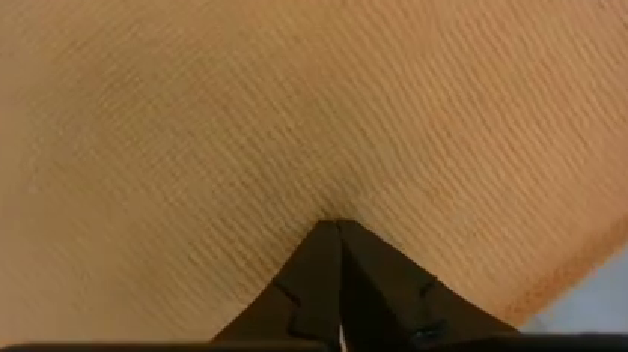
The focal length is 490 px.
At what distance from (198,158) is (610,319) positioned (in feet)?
0.379

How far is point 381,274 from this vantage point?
7.8 cm

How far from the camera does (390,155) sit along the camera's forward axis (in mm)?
111

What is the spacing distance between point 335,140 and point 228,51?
0.030 metres

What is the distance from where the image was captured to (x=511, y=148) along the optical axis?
11.6cm

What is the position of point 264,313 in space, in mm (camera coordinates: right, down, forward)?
(-7, 18, 65)

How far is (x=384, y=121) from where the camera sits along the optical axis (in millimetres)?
109

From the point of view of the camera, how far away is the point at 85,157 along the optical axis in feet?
0.325

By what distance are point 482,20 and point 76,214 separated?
0.320 feet

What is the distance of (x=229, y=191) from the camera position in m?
0.107

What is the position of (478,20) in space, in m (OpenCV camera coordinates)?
(0.036, -0.034, 0.107)

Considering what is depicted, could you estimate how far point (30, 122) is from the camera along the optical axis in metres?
0.095

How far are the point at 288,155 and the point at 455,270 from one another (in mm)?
49

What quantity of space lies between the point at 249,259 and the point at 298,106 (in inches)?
1.43

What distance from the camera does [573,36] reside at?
0.369ft

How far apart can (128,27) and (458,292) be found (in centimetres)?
9.6

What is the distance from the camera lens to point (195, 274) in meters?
0.110

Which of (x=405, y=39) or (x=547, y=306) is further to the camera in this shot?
(x=547, y=306)

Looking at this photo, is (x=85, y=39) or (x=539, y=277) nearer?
(x=85, y=39)

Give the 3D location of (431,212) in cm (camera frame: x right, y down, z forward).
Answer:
(2.7, 0.8, 11.5)
